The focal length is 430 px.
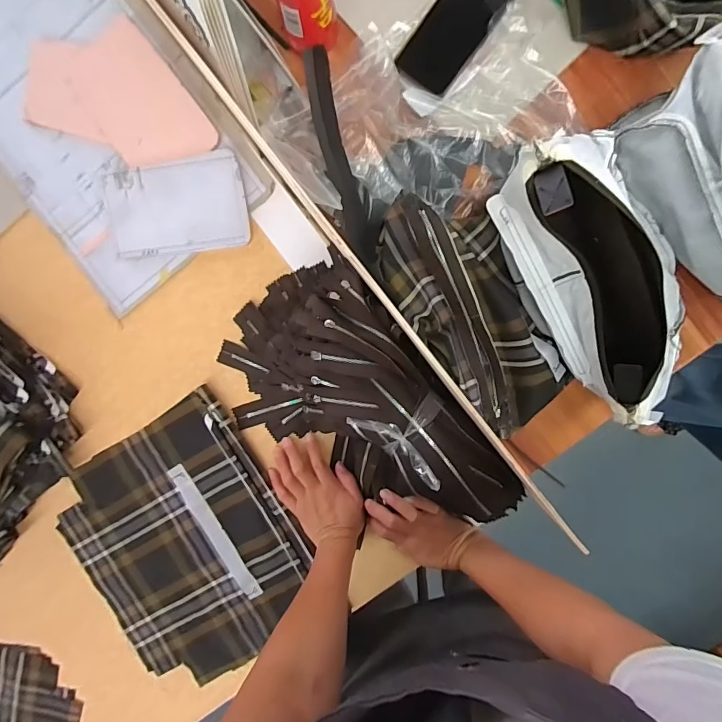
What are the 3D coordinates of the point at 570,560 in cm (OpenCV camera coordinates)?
(78.8, 74.9, 161.4)

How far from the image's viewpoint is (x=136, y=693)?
598 mm

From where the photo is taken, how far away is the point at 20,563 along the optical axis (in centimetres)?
60.5

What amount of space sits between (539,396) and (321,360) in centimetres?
26.8

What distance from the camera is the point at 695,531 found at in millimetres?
1353

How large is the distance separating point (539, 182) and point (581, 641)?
0.39m

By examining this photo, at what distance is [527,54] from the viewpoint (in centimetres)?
48.9

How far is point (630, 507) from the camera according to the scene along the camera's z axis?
1.49 metres

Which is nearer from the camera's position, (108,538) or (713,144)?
(713,144)

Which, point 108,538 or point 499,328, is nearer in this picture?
point 499,328

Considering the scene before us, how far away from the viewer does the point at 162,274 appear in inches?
22.23

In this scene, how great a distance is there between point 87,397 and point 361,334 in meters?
0.41

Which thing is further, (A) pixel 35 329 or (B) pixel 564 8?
(A) pixel 35 329

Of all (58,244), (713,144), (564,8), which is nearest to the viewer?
(713,144)

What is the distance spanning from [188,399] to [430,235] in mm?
379

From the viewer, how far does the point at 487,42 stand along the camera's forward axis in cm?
49.7

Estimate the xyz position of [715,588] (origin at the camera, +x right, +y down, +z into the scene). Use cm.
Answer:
(108.5, 69.4, 131.3)

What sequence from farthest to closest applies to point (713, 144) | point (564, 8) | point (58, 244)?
point (58, 244)
point (564, 8)
point (713, 144)

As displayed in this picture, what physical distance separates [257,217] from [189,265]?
11.0 cm

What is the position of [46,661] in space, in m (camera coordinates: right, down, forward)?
(-0.453, 0.433, 0.619)

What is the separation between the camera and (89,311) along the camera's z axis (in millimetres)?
583

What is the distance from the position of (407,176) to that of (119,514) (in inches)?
23.06

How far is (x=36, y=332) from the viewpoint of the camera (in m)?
0.58
